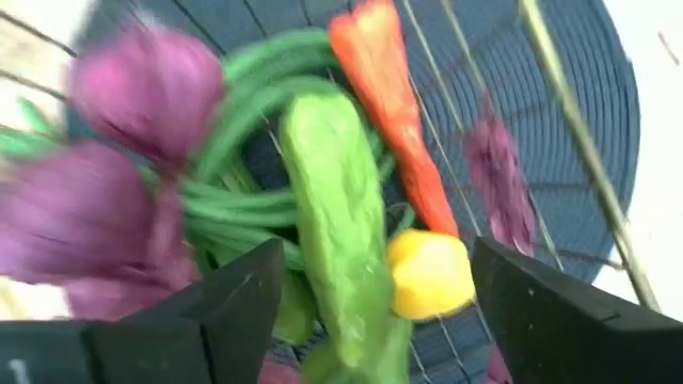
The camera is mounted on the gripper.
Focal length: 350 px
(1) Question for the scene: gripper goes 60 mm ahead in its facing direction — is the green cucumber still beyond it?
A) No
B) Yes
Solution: A
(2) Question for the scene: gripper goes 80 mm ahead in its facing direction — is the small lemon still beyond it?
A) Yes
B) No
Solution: B
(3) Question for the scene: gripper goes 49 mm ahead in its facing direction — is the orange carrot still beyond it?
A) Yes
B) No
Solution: A
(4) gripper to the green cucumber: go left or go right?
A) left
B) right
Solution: A
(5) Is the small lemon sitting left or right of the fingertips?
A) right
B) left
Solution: A
